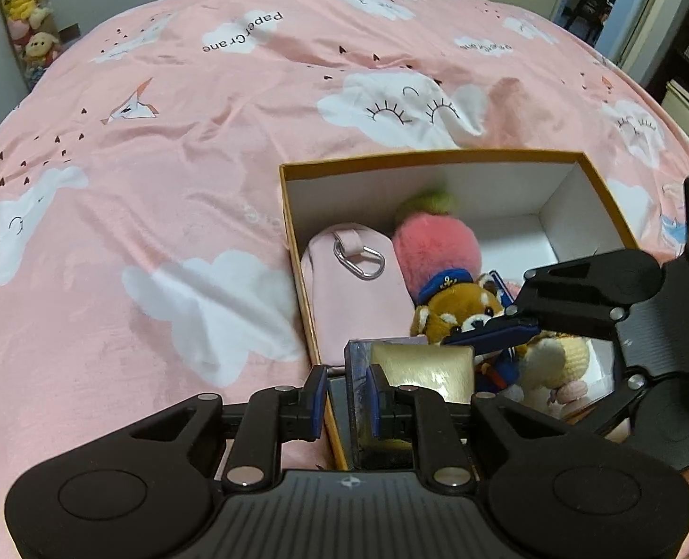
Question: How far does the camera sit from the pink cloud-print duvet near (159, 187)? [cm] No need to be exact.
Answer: 31 cm

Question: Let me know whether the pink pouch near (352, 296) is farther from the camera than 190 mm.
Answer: yep

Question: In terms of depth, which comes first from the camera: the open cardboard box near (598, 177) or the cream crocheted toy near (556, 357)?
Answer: the cream crocheted toy

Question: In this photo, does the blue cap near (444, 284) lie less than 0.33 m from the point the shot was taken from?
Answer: yep

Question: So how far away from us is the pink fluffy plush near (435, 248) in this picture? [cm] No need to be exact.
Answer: 28 cm

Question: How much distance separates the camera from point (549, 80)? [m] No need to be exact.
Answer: 0.40 m

